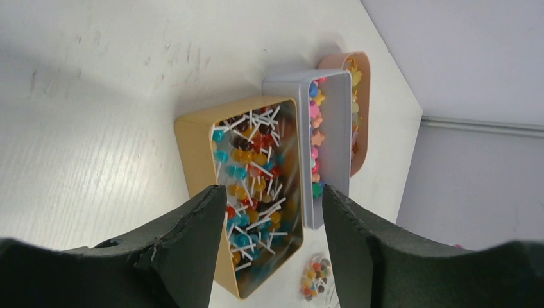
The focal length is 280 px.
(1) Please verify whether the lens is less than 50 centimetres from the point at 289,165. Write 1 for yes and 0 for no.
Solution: 1
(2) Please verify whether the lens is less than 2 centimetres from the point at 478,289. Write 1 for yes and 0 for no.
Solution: 0
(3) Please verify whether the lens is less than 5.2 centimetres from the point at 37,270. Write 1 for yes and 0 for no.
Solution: 1
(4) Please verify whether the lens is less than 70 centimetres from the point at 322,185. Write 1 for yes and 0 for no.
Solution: 1
